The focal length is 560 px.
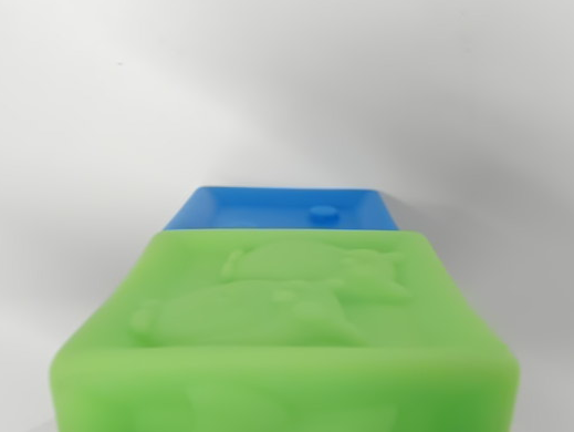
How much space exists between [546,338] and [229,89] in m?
0.123

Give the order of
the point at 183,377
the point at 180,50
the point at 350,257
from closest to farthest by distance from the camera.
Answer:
the point at 183,377, the point at 350,257, the point at 180,50

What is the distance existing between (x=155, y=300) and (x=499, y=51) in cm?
12.0

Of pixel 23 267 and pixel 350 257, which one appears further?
pixel 23 267

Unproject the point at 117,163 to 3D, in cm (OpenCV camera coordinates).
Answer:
(-4.9, -1.5, 16.3)

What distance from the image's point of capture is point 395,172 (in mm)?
162

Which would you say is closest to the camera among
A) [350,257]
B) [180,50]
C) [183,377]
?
[183,377]

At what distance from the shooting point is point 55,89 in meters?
0.159

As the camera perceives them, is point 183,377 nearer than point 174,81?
Yes

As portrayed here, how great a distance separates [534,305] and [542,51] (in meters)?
0.075

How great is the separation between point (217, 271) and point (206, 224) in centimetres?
4.1

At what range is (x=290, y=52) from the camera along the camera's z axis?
155 millimetres

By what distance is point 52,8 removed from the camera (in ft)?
0.503

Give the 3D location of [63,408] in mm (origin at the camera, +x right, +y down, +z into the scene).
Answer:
(-28, 24, 69)

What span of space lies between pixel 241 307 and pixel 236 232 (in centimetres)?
2.9

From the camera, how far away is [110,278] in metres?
0.172

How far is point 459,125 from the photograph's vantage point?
0.521 feet

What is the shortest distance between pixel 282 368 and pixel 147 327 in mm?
19

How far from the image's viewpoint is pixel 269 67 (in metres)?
0.156

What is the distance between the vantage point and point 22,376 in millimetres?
181

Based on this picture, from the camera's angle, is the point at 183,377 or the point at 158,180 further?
the point at 158,180

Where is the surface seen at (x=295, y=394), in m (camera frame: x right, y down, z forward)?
(0.001, 0.022, 0.068)

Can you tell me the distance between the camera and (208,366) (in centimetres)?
6.8
